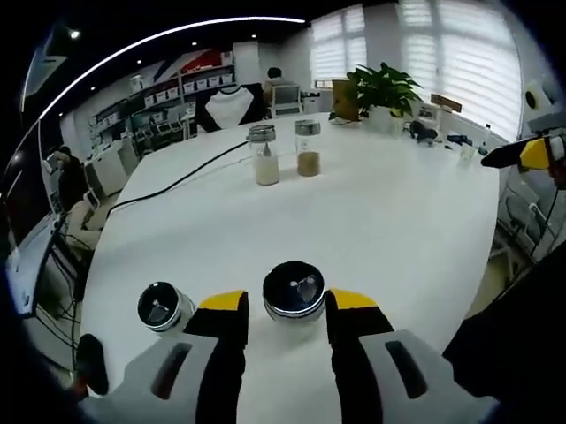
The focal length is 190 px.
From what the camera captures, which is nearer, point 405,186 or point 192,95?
point 405,186

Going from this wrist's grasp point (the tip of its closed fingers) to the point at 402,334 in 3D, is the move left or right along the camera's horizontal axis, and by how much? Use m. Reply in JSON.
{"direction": "right", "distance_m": 0.048}

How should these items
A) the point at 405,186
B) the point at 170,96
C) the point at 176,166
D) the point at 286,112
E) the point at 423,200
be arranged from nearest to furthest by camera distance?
the point at 423,200 → the point at 405,186 → the point at 176,166 → the point at 286,112 → the point at 170,96

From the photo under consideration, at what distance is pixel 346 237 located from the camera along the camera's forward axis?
0.878 feet

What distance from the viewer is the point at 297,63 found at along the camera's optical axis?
3.551 m

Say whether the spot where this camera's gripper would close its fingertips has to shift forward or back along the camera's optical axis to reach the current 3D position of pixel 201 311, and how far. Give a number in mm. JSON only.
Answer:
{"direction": "back", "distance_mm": 50}

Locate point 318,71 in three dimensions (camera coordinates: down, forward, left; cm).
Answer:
(-295.0, 313.3, -63.1)

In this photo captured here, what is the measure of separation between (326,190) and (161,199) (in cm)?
40.0

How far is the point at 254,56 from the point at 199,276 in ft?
17.746

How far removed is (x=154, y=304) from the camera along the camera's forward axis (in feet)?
0.327

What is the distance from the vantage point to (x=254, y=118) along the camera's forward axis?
3.425ft

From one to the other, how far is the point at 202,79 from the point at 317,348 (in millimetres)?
5218

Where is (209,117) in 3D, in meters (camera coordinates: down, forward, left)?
(-0.596, 1.003, 0.511)

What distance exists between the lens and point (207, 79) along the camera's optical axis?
11.437 ft

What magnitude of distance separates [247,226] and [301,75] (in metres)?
4.752

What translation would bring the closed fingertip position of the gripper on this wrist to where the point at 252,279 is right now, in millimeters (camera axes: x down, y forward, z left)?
(37, 95, 44)

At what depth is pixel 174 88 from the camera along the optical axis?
322.0cm

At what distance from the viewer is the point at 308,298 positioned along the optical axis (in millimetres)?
110

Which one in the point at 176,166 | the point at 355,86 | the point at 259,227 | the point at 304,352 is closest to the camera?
the point at 304,352

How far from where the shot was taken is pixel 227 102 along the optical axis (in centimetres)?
99.6

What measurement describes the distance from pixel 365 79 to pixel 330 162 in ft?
1.892

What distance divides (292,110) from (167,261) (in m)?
2.808

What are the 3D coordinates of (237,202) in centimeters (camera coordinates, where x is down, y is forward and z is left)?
(-1.5, 35.5, 10.1)

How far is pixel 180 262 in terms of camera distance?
0.784ft

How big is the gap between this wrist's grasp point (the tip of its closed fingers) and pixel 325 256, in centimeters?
13.0

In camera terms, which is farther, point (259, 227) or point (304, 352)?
point (259, 227)

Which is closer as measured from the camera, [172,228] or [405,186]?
[172,228]
